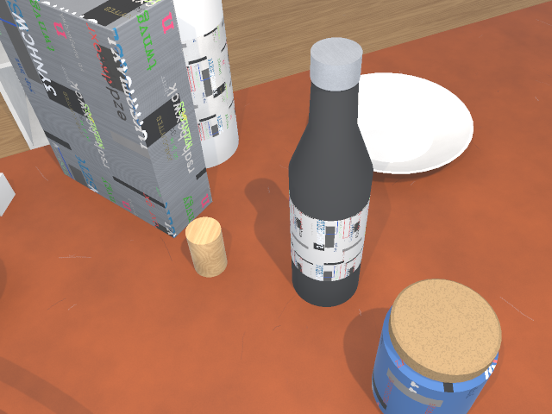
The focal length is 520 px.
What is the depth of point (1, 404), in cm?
40.5
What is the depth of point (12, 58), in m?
0.464
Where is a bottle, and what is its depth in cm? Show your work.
Pixel: (329, 180)
Edges: (289, 173), (373, 170)
Size in the image = √((373 − 289)² + (173 − 170)²) = 84 px
Physical size ≈ 5.7 cm
Distance from the camera = focal length × physical size / size in the image = 520 × 5.7 / 84 = 35.3 cm
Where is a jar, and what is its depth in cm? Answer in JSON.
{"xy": [435, 349], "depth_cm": 31.1}
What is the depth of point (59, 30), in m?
0.386
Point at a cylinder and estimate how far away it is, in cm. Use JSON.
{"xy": [206, 247], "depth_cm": 44.4}
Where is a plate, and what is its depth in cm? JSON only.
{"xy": [410, 122], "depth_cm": 60.6}
